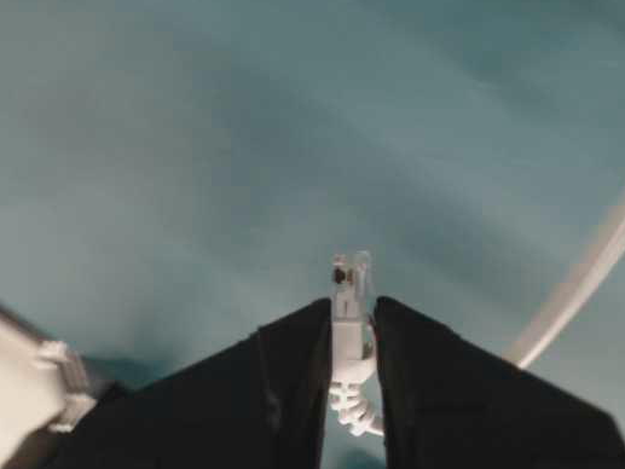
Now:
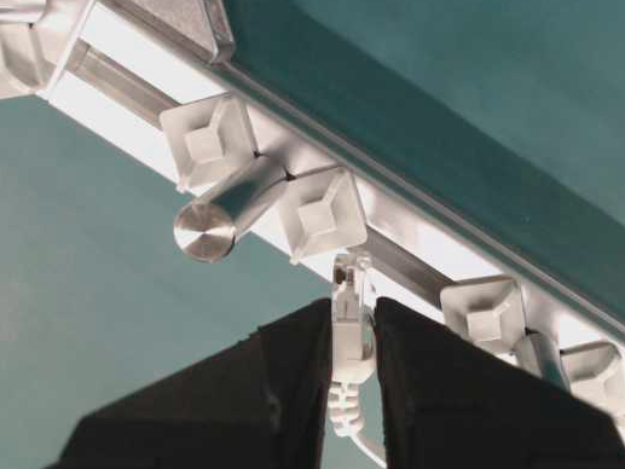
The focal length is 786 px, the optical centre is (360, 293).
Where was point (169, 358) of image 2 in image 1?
out of view
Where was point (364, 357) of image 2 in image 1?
moved
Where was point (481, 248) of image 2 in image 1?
out of view
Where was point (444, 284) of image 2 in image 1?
out of view
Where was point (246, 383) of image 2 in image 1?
on the gripper
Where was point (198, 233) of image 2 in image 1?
out of view
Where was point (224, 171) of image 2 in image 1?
out of view
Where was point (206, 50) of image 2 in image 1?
out of view
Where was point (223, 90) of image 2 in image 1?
out of view
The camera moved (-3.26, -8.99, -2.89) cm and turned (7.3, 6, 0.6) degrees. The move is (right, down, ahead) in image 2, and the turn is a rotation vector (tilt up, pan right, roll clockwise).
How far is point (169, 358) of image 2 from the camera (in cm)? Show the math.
In image 1: out of view, so can't triangulate
Depth ≈ 25.5 cm
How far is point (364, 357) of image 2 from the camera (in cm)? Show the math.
In image 1: it moved, so can't triangulate
Depth ≈ 16.0 cm
